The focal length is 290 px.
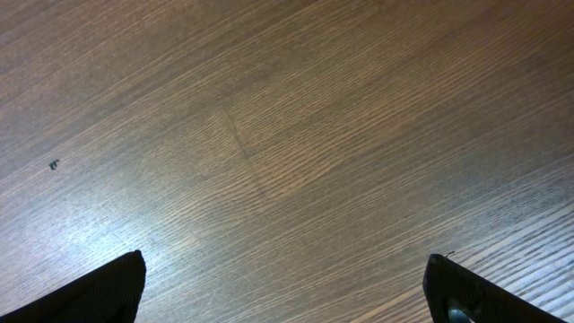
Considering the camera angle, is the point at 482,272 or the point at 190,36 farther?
the point at 190,36

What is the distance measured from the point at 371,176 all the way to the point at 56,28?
34.2cm

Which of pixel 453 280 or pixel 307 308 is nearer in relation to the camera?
pixel 453 280

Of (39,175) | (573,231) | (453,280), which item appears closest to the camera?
(453,280)

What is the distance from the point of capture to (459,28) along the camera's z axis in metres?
0.253

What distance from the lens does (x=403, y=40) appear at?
0.257 meters

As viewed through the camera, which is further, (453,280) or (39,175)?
(39,175)

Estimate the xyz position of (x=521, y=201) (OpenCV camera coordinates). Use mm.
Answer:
(197, 34, 239)

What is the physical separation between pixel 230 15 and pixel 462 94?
221 millimetres

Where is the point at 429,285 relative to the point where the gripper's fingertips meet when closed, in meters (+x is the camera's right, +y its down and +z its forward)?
(0.046, 0.005, -0.003)

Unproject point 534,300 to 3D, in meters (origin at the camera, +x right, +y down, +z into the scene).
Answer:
(0.203, 0.113, 0.234)

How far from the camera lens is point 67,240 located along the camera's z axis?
27.4 centimetres

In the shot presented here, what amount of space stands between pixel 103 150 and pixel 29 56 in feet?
0.420

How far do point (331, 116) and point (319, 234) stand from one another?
0.342 ft

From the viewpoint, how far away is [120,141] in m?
0.276

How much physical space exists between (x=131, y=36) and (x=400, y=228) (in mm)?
308

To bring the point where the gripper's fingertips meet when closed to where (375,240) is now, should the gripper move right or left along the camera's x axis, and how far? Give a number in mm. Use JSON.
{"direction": "right", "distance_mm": 78}

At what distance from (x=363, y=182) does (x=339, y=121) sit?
0.057 metres

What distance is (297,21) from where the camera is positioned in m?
0.268

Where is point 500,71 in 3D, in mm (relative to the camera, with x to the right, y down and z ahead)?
(185, -77, 248)

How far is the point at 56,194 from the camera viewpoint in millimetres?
278

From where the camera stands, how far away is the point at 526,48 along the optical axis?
0.247 m

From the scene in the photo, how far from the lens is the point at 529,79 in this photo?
24.5 cm

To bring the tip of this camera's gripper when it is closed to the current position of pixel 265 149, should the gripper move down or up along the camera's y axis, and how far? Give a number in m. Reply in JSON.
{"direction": "up", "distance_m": 0.045}

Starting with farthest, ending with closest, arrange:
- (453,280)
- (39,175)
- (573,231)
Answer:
(39,175) > (573,231) > (453,280)

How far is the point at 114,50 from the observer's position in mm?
283

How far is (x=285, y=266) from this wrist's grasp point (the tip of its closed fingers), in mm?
169
